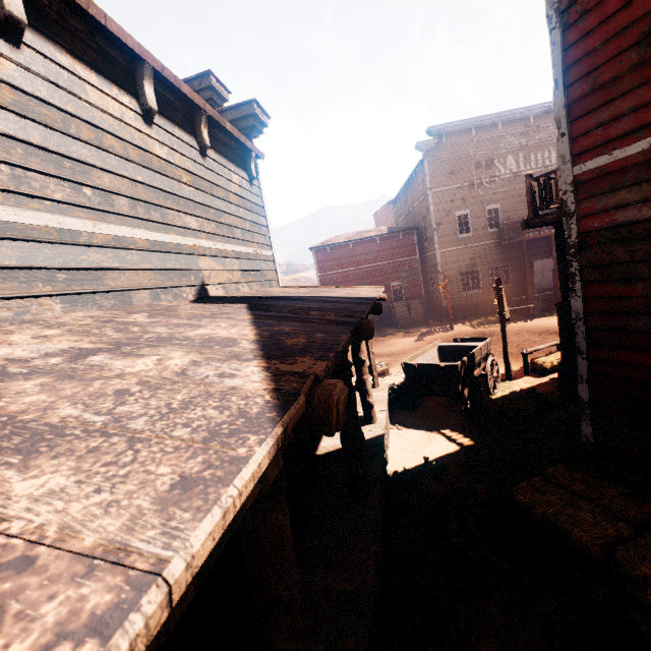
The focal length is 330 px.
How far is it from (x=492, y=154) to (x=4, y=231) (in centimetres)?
2548

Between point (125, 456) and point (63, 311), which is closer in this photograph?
point (125, 456)

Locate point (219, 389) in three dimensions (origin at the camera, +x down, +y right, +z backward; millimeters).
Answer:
(237, -397, -1215)

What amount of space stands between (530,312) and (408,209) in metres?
13.8

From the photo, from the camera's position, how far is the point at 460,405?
9539mm

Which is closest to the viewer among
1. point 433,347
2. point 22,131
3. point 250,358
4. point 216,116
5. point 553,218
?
point 250,358

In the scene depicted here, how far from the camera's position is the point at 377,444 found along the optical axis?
6.16 m

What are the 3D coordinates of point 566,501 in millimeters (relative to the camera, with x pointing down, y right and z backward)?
(2232, 3043, -4117)

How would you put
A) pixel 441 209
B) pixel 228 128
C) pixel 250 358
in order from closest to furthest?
pixel 250 358 < pixel 228 128 < pixel 441 209

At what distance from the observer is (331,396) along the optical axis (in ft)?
4.43

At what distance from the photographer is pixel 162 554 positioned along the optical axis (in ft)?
1.70

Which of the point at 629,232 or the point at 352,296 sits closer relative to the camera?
the point at 629,232

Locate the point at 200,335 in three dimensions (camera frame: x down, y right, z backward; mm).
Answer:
(63, -818, -2137)

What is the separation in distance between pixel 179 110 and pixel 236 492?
5.63 metres

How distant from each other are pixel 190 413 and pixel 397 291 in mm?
25573

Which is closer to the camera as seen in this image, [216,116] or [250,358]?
[250,358]

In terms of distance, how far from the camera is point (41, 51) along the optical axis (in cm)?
280

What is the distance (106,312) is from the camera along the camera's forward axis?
2.84 m

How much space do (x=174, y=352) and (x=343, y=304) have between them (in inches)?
111

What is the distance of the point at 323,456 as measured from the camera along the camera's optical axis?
19.9ft

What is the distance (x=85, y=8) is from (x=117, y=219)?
6.29 ft

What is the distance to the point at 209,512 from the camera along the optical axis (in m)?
0.61

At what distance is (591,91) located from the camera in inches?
154
